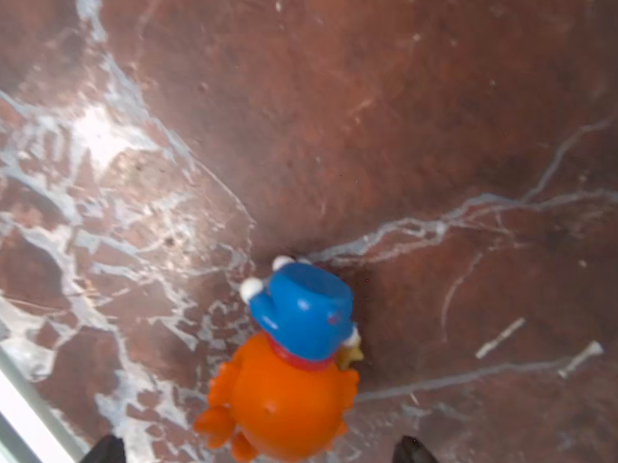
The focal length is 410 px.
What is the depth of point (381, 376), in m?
0.115
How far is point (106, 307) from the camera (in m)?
0.121
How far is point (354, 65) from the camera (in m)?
0.102
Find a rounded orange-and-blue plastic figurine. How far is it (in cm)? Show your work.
Position in the image: (281, 396)
Edges: (261, 454), (323, 270)
Span in pixels = sqrt((323 - 261)**2 + (454 - 270)**2) = 194 px
Physical span ~ 4.4 cm
Distance = focal length * physical span / span in pixels = 410 * 4.4 / 194 = 9.3 cm
